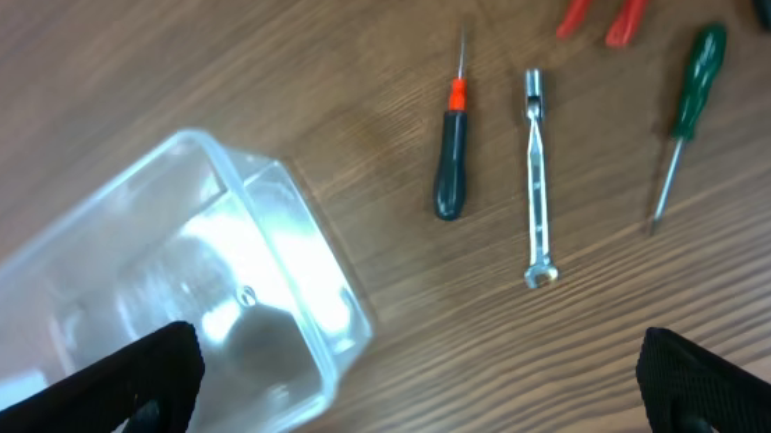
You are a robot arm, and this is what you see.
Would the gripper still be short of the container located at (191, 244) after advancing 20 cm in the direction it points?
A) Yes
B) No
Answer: A
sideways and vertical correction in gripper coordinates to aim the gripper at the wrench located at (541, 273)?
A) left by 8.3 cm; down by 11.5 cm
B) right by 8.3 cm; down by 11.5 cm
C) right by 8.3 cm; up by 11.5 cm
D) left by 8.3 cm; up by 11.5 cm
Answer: B
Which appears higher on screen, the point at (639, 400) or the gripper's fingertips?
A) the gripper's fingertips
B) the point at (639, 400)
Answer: A
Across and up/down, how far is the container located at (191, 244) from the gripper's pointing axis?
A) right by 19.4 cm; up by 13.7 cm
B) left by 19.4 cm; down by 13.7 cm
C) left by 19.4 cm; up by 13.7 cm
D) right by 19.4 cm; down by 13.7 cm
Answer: B
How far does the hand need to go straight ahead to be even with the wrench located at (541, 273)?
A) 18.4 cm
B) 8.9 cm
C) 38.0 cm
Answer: A
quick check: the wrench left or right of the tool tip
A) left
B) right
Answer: B
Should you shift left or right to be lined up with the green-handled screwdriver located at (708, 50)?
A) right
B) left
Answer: A
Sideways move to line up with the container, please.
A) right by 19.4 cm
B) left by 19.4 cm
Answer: B
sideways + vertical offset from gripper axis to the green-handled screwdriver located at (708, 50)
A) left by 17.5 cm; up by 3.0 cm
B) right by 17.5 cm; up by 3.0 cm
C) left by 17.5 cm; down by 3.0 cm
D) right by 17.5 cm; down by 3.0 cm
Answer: B
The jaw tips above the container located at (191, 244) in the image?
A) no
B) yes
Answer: A
